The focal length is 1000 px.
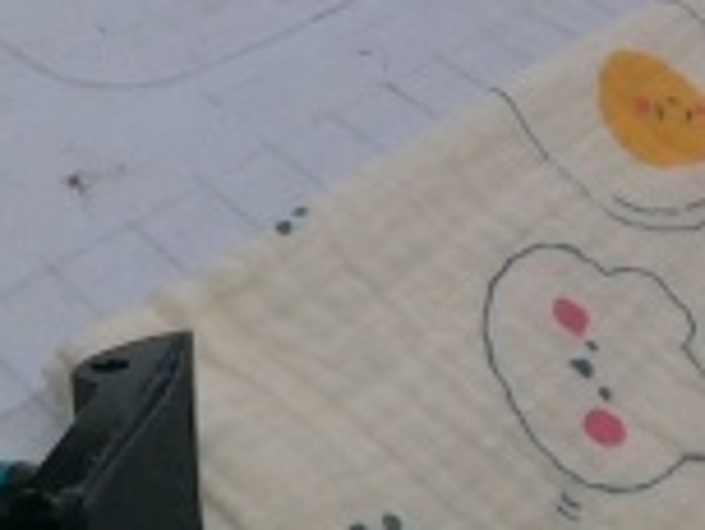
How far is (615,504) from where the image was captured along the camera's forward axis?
170mm

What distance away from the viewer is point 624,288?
0.199 m

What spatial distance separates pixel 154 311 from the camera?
173 mm

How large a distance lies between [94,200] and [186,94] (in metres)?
0.042

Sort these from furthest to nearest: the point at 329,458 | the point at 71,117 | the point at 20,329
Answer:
1. the point at 71,117
2. the point at 20,329
3. the point at 329,458

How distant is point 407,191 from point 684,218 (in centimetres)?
6.3

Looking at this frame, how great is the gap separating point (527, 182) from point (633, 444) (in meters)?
0.062

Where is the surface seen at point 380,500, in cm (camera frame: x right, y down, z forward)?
(0.5, 3.8, 16.1)

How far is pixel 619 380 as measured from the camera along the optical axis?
0.185 meters

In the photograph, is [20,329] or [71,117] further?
[71,117]

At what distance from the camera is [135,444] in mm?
81

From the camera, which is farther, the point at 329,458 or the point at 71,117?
the point at 71,117

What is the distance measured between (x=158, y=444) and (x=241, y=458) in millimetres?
73

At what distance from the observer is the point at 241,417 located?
0.163m

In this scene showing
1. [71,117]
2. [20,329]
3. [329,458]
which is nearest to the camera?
[329,458]

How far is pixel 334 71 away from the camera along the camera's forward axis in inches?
10.03

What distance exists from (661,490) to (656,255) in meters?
0.054

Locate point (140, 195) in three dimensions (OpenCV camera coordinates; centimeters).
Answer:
(-4.4, -1.4, 21.4)

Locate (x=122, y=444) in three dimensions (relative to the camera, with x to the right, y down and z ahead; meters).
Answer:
(-0.018, 0.014, 0.079)

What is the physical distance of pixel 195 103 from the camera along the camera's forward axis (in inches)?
9.42

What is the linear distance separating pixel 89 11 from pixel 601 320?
6.02 inches

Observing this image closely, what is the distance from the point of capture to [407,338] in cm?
18.1
